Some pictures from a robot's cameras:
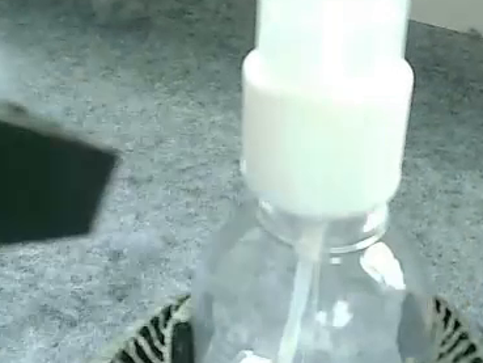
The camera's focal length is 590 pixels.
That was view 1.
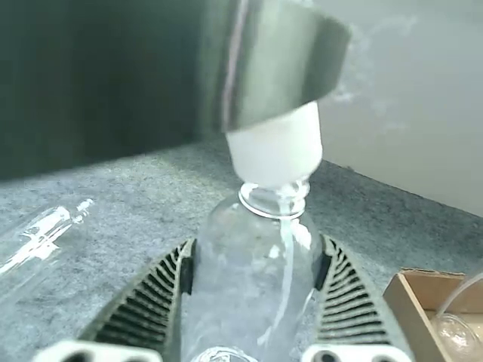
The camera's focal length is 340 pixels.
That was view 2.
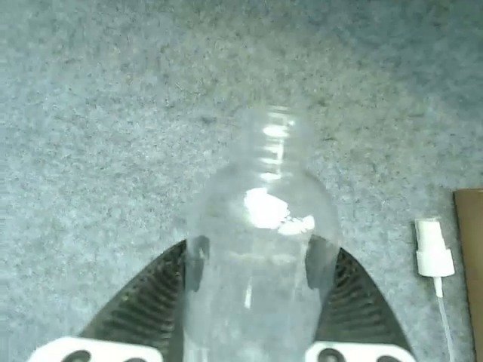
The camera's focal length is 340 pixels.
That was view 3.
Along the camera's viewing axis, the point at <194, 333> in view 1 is 0.11 meters out.
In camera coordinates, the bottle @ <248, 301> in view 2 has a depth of 0.11 meters.
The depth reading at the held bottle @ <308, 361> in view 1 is 0.09 meters.
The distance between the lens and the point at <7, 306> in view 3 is 0.27 meters.
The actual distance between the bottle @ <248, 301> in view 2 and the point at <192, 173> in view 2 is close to 0.28 meters.
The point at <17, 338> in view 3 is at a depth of 0.27 meters.
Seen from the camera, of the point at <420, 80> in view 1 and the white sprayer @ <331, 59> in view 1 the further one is the point at <420, 80> in view 1.
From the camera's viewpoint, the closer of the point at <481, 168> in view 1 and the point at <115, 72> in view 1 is the point at <481, 168> in view 1.
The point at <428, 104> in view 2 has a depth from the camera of 0.40 meters.
